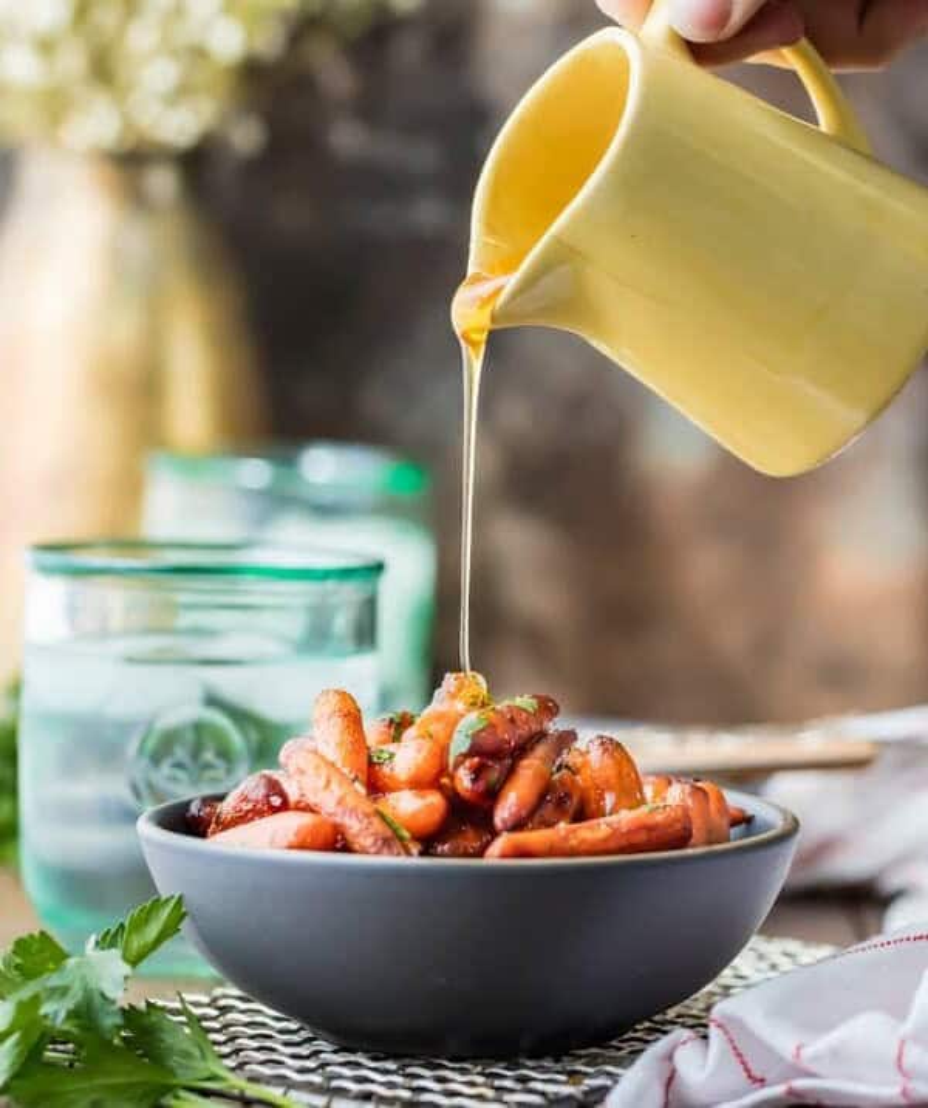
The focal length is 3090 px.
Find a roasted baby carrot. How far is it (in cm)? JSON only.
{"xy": [602, 834], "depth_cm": 71.7}
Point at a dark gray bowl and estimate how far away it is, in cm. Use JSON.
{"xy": [472, 937], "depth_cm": 70.3}
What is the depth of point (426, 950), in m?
0.706
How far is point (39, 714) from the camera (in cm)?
89.6
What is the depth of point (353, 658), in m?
0.916
